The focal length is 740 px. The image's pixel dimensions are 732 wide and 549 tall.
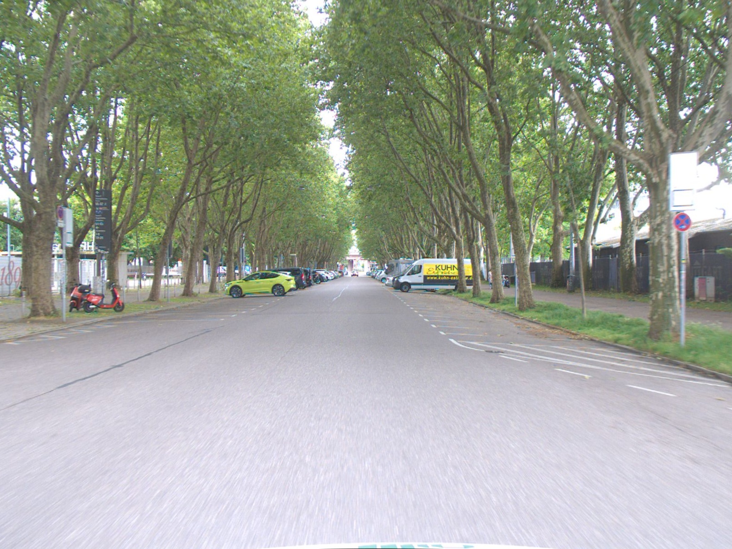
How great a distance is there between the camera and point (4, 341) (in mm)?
19273

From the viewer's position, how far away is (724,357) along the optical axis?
44.2 feet

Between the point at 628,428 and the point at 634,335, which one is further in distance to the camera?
the point at 634,335

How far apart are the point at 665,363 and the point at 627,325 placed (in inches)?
306

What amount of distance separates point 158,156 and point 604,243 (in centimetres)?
3564

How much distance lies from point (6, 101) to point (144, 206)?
1516 cm

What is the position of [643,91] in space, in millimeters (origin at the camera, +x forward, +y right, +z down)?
(17083, 6471, -4069)

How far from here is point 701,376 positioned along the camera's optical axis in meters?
12.5

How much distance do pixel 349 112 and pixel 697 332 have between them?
29.1 m

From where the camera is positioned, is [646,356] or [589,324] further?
[589,324]

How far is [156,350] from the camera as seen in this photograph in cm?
1527

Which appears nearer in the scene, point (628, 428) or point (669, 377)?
point (628, 428)

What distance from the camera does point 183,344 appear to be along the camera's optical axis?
16.6 metres

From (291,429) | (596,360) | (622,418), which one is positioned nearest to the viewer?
(291,429)

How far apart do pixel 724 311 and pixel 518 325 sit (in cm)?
743

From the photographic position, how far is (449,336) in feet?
62.8

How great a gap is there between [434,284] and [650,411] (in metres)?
49.5

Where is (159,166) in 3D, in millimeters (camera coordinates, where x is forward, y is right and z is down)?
(58698, -16297, -8174)

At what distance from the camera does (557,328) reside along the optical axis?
2432cm

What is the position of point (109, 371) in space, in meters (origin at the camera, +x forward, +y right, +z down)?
(12.23, -4.23, 1.52)

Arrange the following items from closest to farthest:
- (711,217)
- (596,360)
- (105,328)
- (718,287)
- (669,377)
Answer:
(669,377) → (596,360) → (105,328) → (718,287) → (711,217)

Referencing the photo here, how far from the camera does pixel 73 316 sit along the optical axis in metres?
28.6

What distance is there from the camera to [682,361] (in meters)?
15.0
